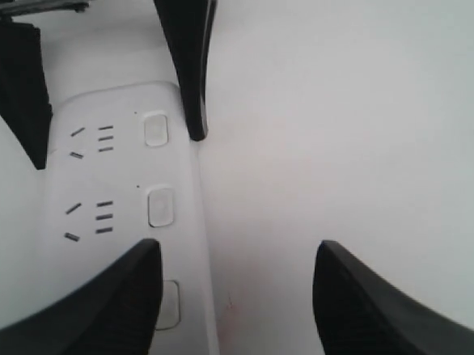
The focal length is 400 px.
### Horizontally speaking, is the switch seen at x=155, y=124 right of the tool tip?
No

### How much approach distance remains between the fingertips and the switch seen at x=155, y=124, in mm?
95

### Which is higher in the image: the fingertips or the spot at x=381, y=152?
The spot at x=381, y=152

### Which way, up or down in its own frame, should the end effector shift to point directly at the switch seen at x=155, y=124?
up

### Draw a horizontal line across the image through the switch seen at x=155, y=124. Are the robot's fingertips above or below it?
Below

